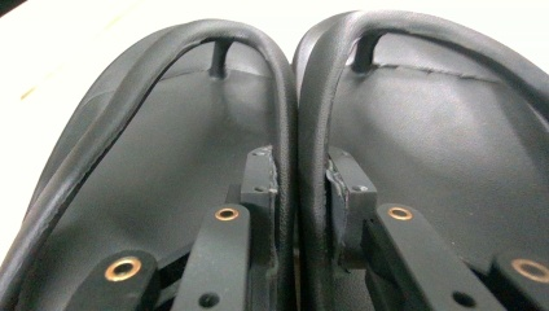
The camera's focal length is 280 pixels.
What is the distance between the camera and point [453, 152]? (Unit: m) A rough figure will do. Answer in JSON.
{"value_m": 0.14}

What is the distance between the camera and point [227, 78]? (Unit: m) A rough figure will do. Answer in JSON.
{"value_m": 0.19}

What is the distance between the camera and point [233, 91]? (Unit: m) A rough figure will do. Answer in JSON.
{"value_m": 0.18}

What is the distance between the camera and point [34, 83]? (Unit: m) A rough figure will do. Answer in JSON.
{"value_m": 0.25}

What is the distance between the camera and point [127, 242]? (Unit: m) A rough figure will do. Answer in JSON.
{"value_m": 0.13}

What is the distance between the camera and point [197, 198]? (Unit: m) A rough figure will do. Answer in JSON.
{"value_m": 0.14}

